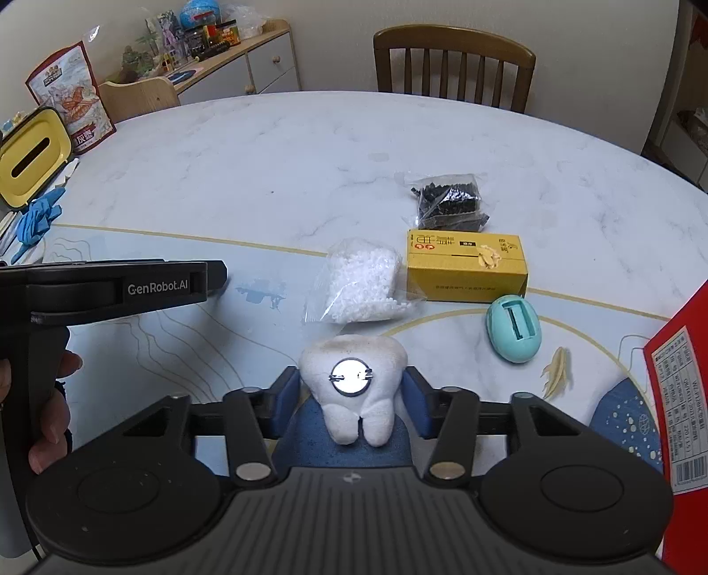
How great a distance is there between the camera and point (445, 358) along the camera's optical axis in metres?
0.176

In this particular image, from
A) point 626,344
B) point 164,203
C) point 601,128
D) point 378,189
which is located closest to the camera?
point 626,344

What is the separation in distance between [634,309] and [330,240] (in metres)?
0.237

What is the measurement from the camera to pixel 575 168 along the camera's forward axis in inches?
10.84

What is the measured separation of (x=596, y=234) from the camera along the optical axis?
0.221 metres

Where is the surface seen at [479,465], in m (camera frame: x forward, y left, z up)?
(0.139, -0.063, -0.083)

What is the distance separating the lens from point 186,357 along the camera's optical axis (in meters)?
0.189

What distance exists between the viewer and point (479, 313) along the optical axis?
190 millimetres

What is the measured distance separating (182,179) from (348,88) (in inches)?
35.11

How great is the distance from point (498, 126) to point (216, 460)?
415 mm

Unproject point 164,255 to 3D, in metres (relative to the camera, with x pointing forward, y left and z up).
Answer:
(0.244, 0.155, 0.033)

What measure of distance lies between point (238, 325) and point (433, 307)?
0.121m

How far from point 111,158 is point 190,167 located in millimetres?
229

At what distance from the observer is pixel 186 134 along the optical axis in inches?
15.16

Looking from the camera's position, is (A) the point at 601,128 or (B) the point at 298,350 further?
(A) the point at 601,128

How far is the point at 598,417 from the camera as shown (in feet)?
0.468

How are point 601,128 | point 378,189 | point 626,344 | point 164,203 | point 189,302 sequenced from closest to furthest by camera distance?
1. point 189,302
2. point 626,344
3. point 378,189
4. point 164,203
5. point 601,128

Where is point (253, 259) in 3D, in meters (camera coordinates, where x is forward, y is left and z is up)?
(0.231, 0.070, 0.026)

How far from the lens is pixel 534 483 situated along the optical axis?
48mm

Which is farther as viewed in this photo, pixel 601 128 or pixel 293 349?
pixel 601 128

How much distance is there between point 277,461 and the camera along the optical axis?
150 millimetres

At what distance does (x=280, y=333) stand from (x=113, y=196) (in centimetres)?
32.0

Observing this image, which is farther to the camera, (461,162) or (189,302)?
(461,162)
